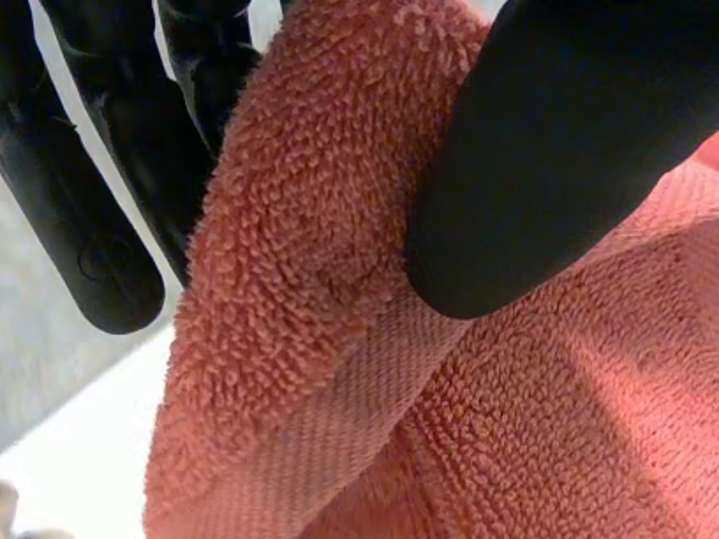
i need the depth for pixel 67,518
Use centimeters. around 43.5 cm
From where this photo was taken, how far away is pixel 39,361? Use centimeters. around 63.1 cm
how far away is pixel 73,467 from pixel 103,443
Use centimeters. around 2.8 cm
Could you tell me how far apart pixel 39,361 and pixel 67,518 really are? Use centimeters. around 23.9 cm
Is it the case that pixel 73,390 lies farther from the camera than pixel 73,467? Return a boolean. true
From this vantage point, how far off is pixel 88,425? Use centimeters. around 56.3 cm
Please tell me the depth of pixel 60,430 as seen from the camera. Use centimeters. around 59.2 cm
